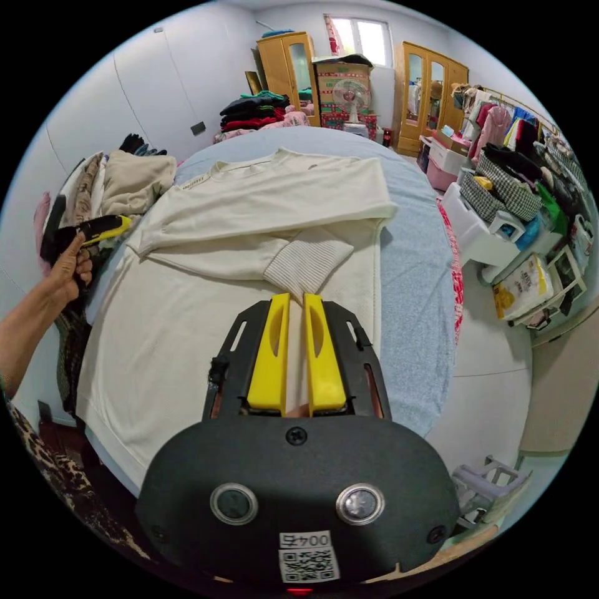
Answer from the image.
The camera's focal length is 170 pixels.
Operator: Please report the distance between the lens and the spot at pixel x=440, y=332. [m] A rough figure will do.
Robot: 0.15 m
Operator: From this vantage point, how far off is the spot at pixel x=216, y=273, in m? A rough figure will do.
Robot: 0.22 m
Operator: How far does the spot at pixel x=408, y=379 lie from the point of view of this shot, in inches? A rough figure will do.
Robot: 5 in
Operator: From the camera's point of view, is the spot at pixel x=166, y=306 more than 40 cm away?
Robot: No
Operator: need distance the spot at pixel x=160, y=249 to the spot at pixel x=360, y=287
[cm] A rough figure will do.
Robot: 37 cm
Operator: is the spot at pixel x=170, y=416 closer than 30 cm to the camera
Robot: Yes
